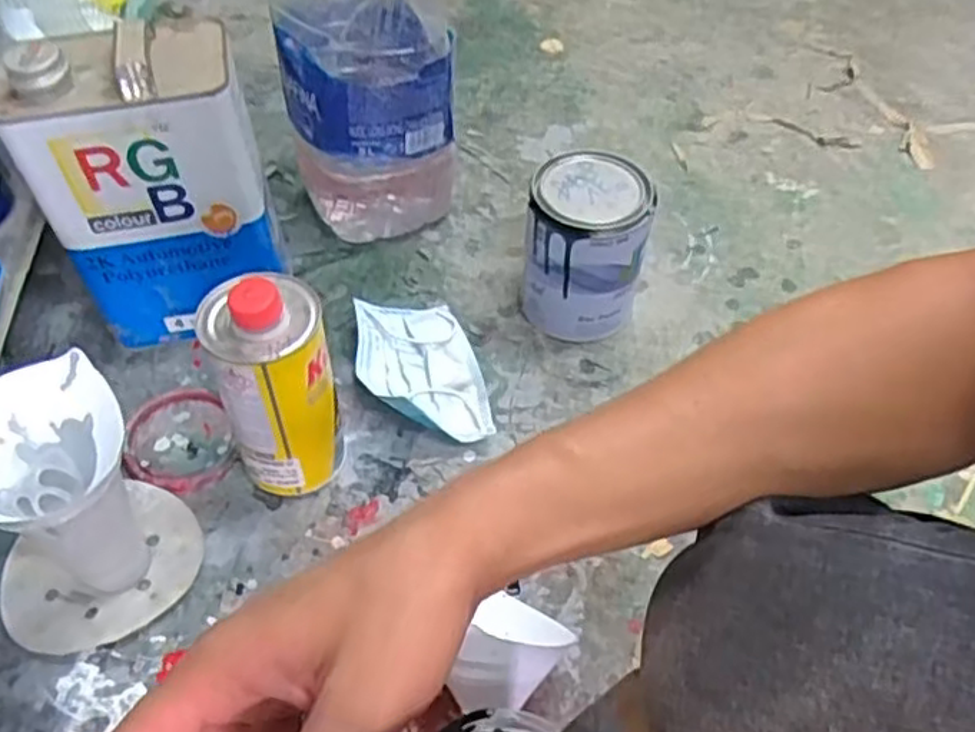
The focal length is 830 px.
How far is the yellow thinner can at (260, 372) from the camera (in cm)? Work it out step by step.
Edges: (249, 273), (291, 497)
Physical size ≈ 17.0 cm
Apparent size = √((291 - 249)² + (497 - 273)²) = 228 px
Distance = focal length · physical size / apparent size = 830 · 17.0 / 228 = 61.9 cm
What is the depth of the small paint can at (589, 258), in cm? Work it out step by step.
Edges: (603, 152), (565, 342)
Physical size ≈ 17.3 cm
Apparent size = √((603 - 565)² + (342 - 152)²) = 194 px
Distance = focal length · physical size / apparent size = 830 · 17.3 / 194 = 74.0 cm
